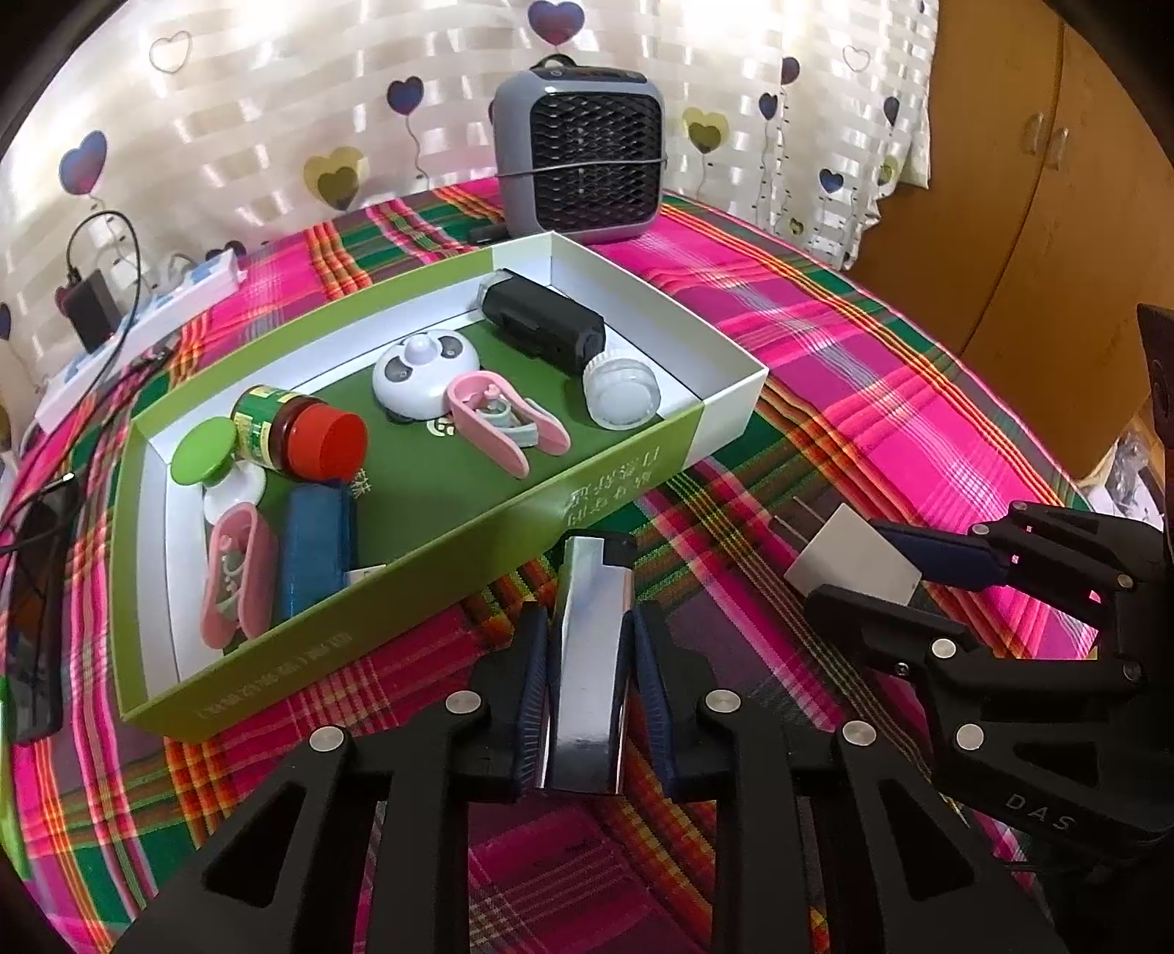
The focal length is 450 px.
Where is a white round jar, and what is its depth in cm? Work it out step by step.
Position in the image: (621, 386)
Edges: (585, 397), (657, 382)
Size in pixels = √((657 - 585)² + (397 - 382)²) = 74 px
Physical size ≈ 2.7 cm
Depth = focal length × physical size / size in pixels = 450 × 2.7 / 74 = 16.4 cm
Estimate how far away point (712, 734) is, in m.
0.07
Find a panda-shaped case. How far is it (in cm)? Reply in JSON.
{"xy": [423, 371], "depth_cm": 16.3}
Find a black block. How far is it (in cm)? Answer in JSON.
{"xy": [547, 323], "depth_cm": 17.5}
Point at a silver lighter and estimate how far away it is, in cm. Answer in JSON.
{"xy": [593, 588], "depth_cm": 12.3}
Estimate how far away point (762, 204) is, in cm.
58.2
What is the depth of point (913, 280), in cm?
67.5
